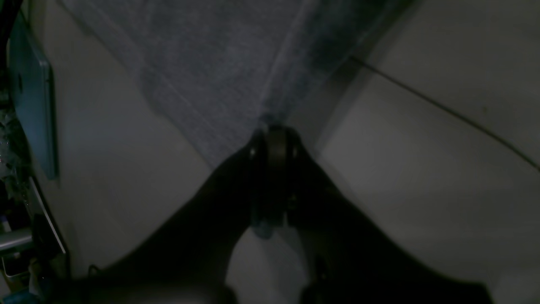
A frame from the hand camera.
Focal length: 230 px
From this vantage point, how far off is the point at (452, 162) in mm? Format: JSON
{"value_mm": 95}

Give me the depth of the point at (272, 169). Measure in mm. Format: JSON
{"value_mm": 94}

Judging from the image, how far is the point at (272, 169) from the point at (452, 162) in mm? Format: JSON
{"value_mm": 75}

